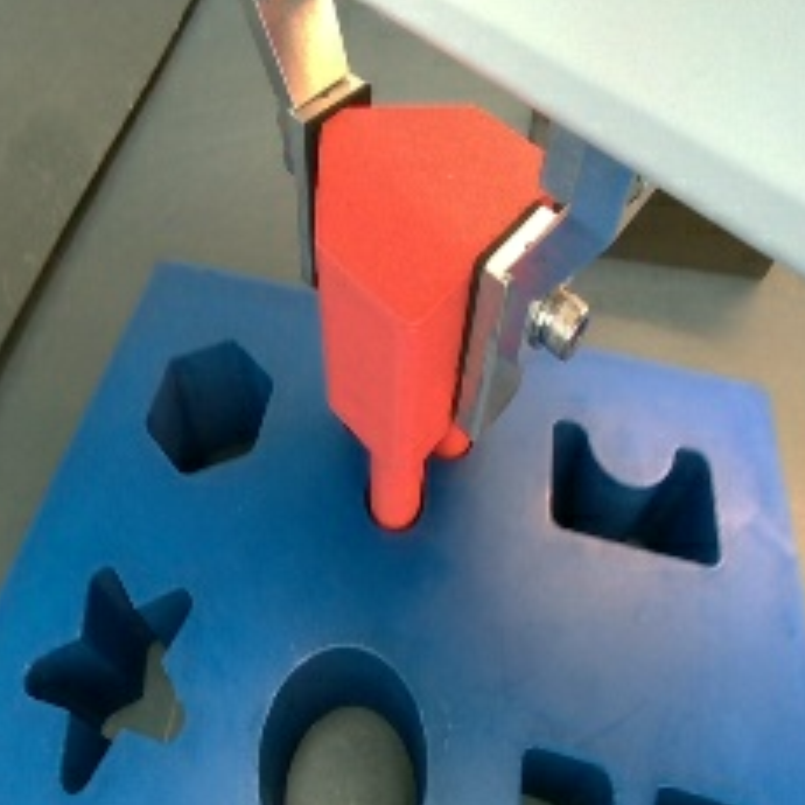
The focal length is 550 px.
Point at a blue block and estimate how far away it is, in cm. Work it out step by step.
Position in the image: (593, 614)
Edge pixels: (15, 572), (796, 572)
Span in pixels = 796 - 15 = 781 px
True span ≈ 22.8 cm
Depth = focal length × true span / span in pixels = 550 × 22.8 / 781 = 16.1 cm
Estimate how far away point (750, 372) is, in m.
0.25
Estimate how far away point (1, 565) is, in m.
0.21
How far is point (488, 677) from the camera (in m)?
0.15
